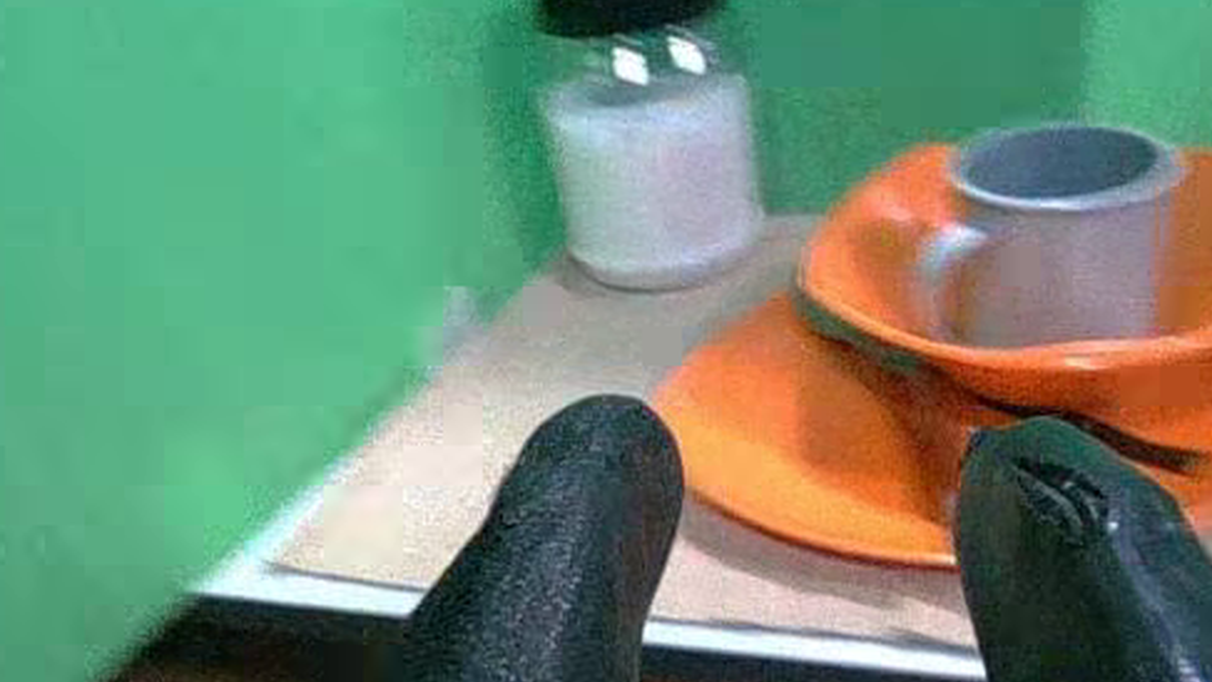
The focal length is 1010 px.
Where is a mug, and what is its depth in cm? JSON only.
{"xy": [1051, 252], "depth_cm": 35.9}
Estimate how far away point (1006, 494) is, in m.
0.088
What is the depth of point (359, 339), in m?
0.431
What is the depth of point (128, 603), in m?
0.341
